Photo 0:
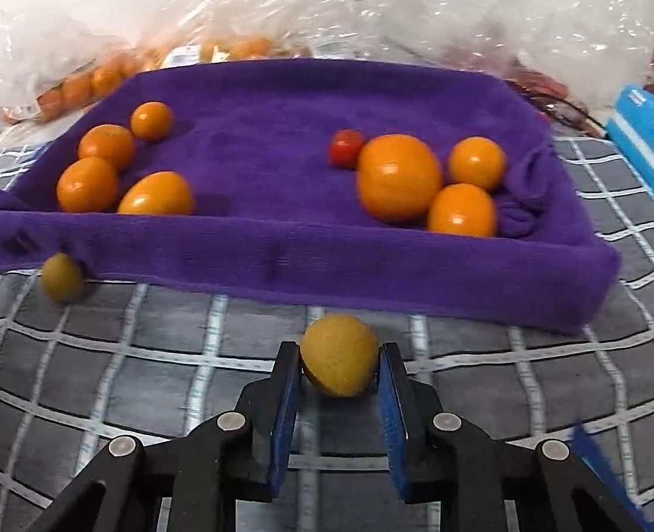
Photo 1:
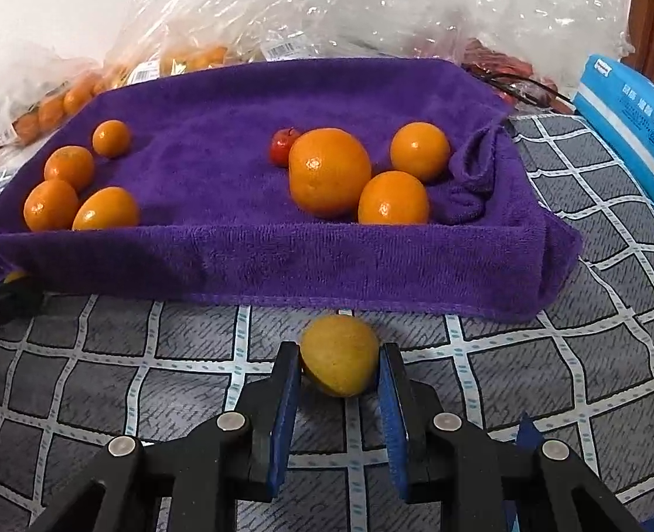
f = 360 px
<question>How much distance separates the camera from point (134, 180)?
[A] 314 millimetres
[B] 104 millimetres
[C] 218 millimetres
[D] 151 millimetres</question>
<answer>C</answer>
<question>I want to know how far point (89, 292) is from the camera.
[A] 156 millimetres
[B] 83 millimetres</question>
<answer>A</answer>
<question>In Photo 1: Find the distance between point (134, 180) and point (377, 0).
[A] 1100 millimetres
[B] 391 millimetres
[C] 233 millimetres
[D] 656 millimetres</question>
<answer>C</answer>
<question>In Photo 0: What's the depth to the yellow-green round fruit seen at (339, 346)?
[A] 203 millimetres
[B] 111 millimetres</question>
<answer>B</answer>
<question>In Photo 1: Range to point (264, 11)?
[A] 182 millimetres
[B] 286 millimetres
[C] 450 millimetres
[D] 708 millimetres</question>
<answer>B</answer>
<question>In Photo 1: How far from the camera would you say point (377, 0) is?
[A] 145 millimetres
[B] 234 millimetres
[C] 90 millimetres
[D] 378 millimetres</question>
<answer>B</answer>
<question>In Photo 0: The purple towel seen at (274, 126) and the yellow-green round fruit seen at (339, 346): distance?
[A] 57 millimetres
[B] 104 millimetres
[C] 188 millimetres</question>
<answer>C</answer>
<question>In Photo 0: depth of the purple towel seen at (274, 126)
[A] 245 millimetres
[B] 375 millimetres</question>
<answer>A</answer>
